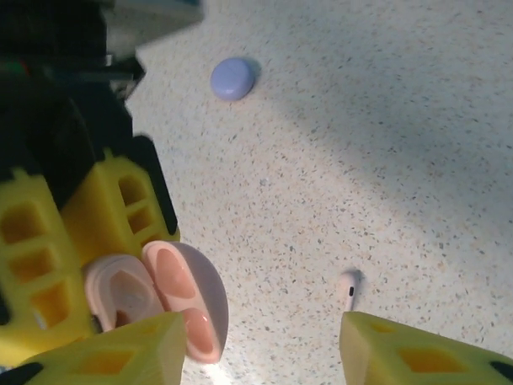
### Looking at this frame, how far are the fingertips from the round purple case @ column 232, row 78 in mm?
310

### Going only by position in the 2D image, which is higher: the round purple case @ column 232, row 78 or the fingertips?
the round purple case @ column 232, row 78

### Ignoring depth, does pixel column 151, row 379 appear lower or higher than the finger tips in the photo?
lower

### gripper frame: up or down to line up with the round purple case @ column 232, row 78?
up

